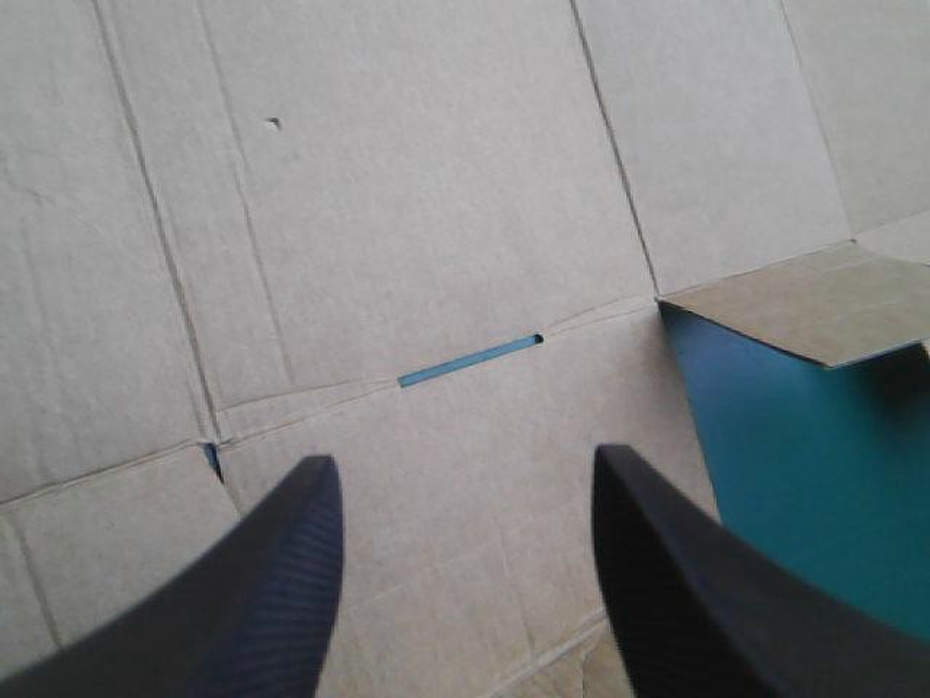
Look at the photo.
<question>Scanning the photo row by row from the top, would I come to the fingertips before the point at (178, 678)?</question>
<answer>Yes</answer>
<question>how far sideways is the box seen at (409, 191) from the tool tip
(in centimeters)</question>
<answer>Left by 1.8cm</answer>
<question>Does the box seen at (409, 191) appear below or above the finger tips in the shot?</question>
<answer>Above</answer>
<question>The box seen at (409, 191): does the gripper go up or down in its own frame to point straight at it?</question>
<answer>Up</answer>
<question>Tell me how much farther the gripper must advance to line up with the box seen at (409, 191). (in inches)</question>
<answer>6.0in</answer>
